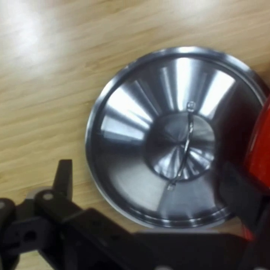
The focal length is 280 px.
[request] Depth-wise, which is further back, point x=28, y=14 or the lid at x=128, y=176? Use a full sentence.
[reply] Depth comparison of point x=28, y=14 and the lid at x=128, y=176: the farther is the lid at x=128, y=176.
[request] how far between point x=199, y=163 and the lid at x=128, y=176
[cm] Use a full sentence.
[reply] Point x=199, y=163 and the lid at x=128, y=176 are 4.8 centimeters apart.
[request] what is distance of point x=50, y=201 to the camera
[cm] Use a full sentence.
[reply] Point x=50, y=201 lies at roughly 10.8 centimeters from the camera.
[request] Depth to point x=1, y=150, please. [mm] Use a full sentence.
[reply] The range from the camera to point x=1, y=150 is 181 millimeters.
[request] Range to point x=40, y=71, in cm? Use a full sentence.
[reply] Point x=40, y=71 sits 17.0 centimeters from the camera.
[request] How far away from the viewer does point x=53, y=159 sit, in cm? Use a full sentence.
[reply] The range from the camera to point x=53, y=159 is 18.5 centimeters.
